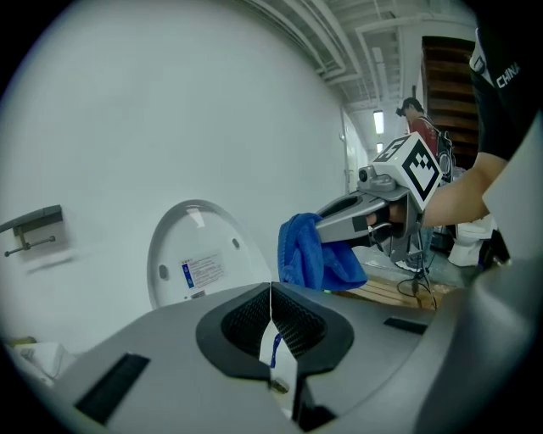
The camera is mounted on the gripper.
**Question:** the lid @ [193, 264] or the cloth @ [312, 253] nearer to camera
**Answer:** cloth

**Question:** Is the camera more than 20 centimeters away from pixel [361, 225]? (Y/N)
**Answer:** N.

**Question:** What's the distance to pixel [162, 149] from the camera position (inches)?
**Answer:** 13.1

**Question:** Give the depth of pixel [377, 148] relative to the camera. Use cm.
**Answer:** 357.2

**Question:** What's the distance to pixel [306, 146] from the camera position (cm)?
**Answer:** 95.1

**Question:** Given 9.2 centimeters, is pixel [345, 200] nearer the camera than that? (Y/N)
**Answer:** N.

